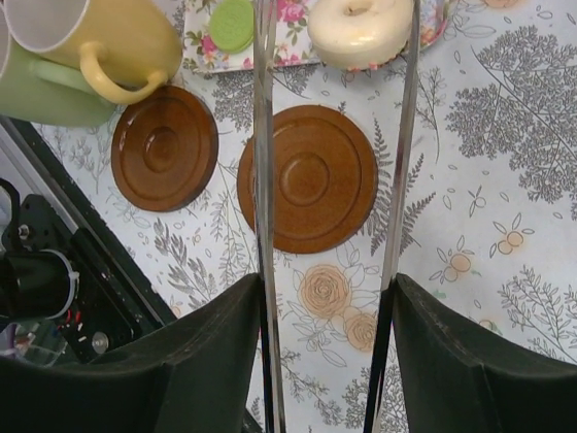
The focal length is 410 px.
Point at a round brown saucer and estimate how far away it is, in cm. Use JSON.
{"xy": [307, 177], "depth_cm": 29.9}
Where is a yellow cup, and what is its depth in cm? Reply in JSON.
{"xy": [82, 26], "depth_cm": 25.9}
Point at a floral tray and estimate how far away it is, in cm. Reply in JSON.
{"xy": [203, 0], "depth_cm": 34.1}
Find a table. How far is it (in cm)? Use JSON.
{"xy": [536, 134], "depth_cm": 25.4}
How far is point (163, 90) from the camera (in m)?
0.345
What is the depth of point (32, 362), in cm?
40.6
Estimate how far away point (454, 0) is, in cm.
27.4
